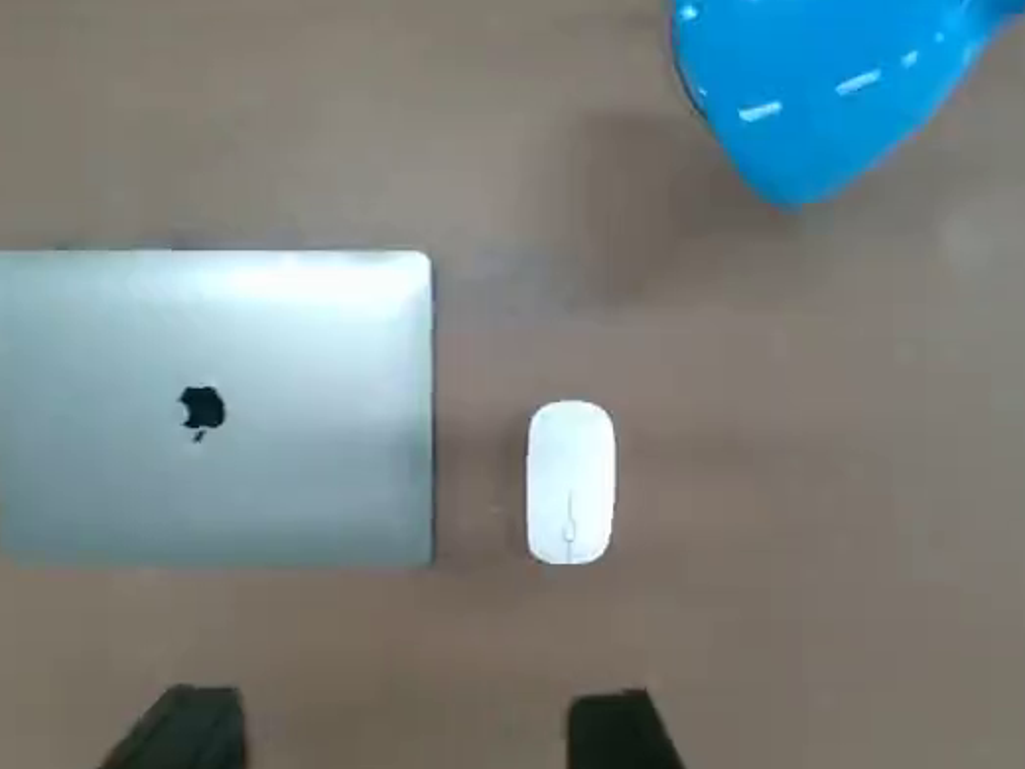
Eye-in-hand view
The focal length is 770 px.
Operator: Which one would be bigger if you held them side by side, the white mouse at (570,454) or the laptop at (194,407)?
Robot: The laptop
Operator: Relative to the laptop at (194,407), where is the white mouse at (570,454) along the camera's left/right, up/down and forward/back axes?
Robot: 0.252 metres to the right, 0.032 metres down, 0.002 metres back
